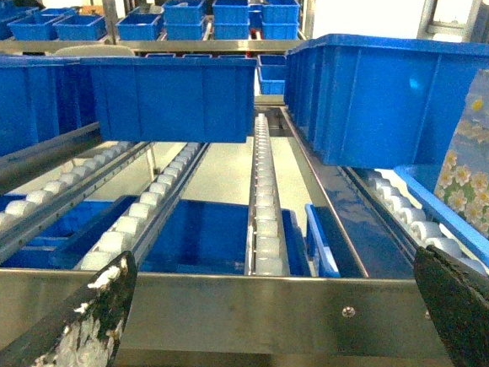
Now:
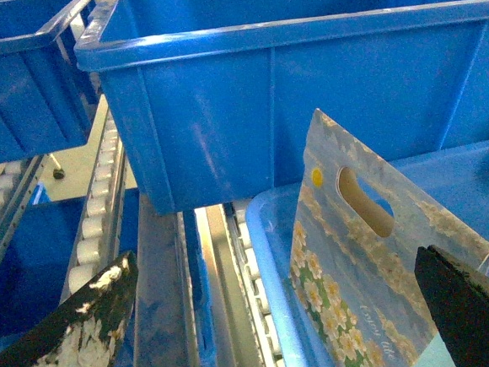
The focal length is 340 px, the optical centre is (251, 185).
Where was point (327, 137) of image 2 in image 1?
[488, 79]
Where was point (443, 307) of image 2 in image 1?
on the gripper
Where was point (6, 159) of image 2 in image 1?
[188, 139]
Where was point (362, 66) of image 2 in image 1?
out of view
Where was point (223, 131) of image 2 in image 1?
[392, 108]
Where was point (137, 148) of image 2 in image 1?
[333, 107]
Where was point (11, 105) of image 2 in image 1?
[213, 99]
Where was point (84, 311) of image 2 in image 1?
on the gripper
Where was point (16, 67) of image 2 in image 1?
[229, 74]
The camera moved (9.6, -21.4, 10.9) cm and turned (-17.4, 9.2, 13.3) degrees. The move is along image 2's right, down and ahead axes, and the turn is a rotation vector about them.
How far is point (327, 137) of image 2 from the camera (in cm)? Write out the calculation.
Same point in image 1: (488, 79)
Lens distortion: small
Without the rotation = (488, 79) rotated by (17.4, -9.2, -13.3) degrees = (403, -86)
Shift in y = -86 - 137 = -223 px
Pixels from centre = -86 - 185 = -271 px
Depth = (focal length · move down - pixels from centre · move ahead) / shift = (340 · (-21.4) - (-271) · 10.9) / (-223) = (-7276 - (-2953.9)) / (-223) = -4322.1 / (-223) = 19.4 cm
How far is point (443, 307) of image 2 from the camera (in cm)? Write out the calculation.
Same point in image 1: it moves with the camera, so can't triangulate
Estimated depth ≈ 9.1 cm
